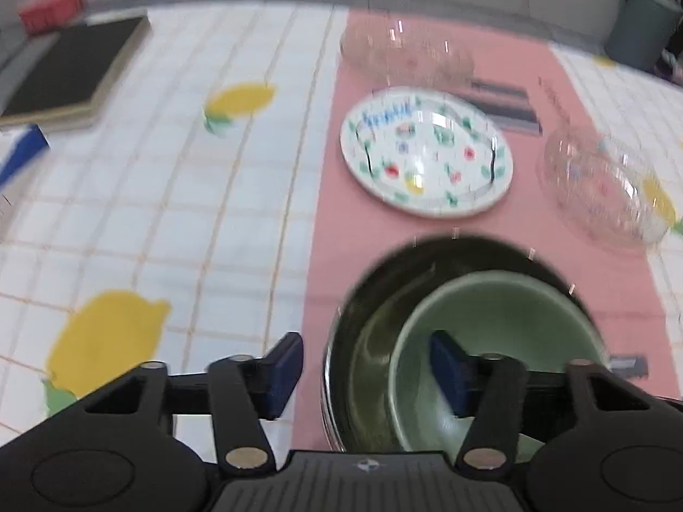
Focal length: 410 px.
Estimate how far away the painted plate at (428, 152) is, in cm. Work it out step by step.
Real size: about 14.5 cm
Edges: (339, 140), (513, 166)
Size in pixels = sqrt((513 - 339)^2 + (166 - 140)^2) = 176 px
Depth = focal length * real size / size in pixels = 410 * 14.5 / 176 = 33.8 cm
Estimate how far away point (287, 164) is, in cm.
31.1
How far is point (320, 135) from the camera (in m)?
0.333
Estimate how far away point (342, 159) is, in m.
0.320
